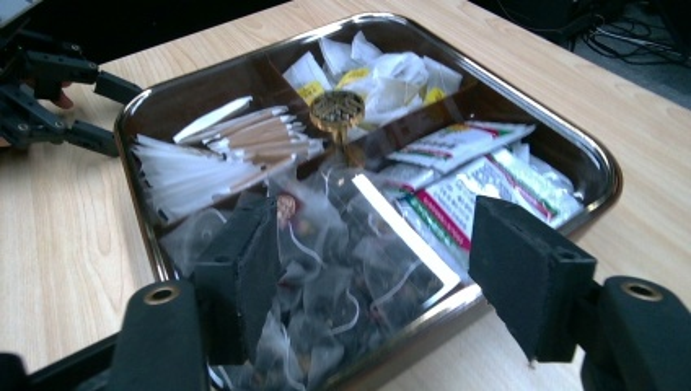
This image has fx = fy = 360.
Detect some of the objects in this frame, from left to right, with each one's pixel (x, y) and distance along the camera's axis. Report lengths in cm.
1. brown divided serving tray: [165, 108]; 27.5 cm
2. white paper stick packet: [237, 105]; 27.9 cm
3. white snack packet: [305, 77]; 29.9 cm
4. gold tray knob: [336, 113]; 20.5 cm
5. white snack packet: [338, 57]; 30.6 cm
6. white snack packet: [362, 51]; 31.6 cm
7. white snack packet: [406, 67]; 28.5 cm
8. white snack packet: [444, 82]; 28.7 cm

